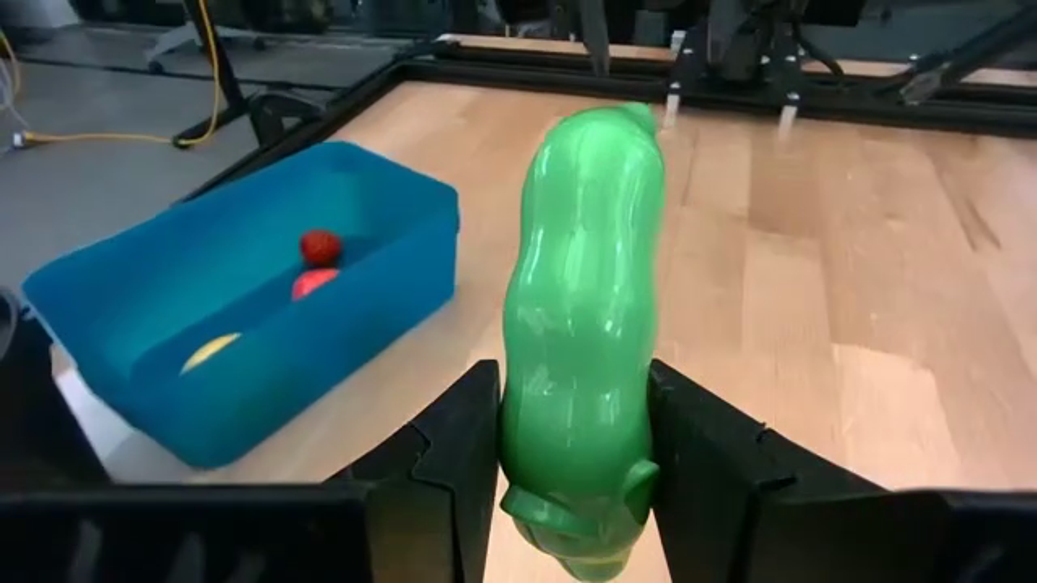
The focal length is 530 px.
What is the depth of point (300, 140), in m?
0.466
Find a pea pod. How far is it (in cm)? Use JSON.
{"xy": [580, 314], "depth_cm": 7.9}
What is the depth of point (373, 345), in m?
0.285
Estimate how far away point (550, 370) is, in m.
0.082
